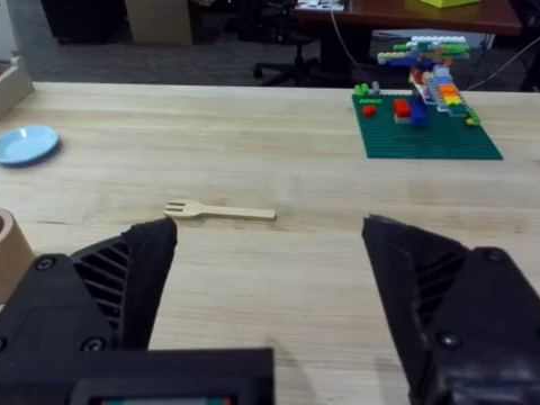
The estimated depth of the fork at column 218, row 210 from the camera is 41.8 cm.
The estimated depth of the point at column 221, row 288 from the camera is 35.5 cm.
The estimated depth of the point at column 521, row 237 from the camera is 40.2 cm.
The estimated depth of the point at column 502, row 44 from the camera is 266.0 cm.
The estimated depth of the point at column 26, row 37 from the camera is 290.8 cm.
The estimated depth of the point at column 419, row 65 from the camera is 52.8 cm.
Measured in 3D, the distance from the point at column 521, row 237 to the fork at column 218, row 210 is 29.8 cm.
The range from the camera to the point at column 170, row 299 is 34.5 cm.
